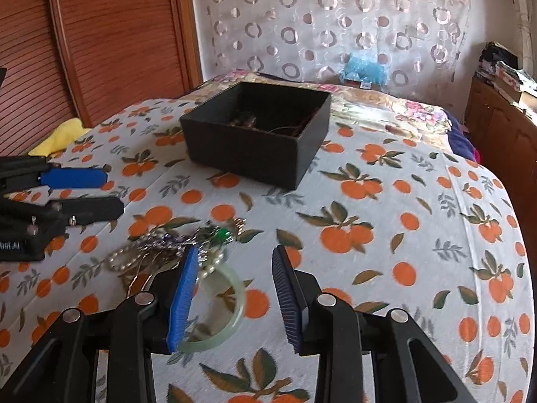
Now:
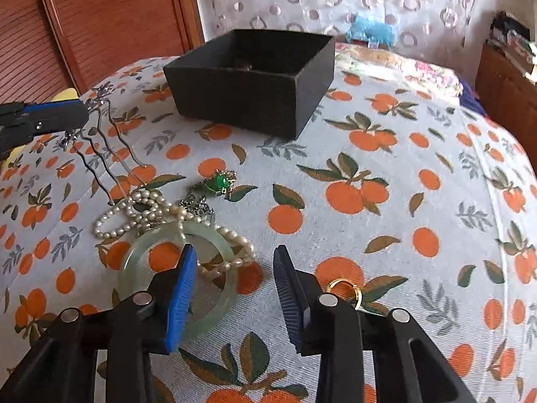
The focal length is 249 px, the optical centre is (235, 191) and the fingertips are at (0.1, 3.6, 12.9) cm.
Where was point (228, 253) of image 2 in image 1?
[240, 286]
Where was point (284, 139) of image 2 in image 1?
[285, 189]
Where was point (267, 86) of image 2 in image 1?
[272, 144]
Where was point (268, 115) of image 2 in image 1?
[272, 169]
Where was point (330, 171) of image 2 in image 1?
[324, 217]
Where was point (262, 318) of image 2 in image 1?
[270, 337]
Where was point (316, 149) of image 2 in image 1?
[312, 198]
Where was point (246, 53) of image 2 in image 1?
[250, 105]
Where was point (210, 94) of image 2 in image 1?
[221, 147]
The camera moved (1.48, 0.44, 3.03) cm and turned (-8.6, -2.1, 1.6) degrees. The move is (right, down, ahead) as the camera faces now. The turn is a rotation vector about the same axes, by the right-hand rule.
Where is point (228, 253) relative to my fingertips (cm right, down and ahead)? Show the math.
Match in image 1: (240, 286)
Lens distortion: small
With the camera's turn undone = (240, 286) rotated by (8.6, 2.1, -1.6) degrees = (251, 245)
Shift in x = 251 - 228 = 23 px
Pixels from centre = 251 - 235 = 16 px
Depth = (focal length × move right - pixels from centre × move ahead) / shift = (249 × 1.48 - 16 × 3.03) / 23 = (368.52 - 48.48) / 23 = 320.04 / 23 = 13.9 cm
Right of the camera = (x - centre x) × depth / focal length = (228 - 235) × 13.9 / 249 = -0.4 cm
Down from the camera = (y - centre y) × depth / focal length = (253 - 191) × 13.9 / 249 = 3.5 cm
From the fingertips = (right, down, depth) - fingertips = (-0.4, 3.5, 13.9) - (0.1, 3.6, 12.9) = (-0.5, -0.1, 1.0) cm
Between the fingers? maybe
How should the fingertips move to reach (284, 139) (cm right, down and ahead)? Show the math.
Match in image 1: (285, 189)
Lens distortion: too large to triangulate
Depth by eye ≈ 19.3 cm
Right of the camera ≈ 4.0 cm
Down from the camera ≈ -4.2 cm
From the fingertips = (right, down, depth) - fingertips = (4.0, -4.2, 19.3) - (0.1, 3.6, 12.9) = (3.9, -7.8, 6.4) cm
Between the fingers? no
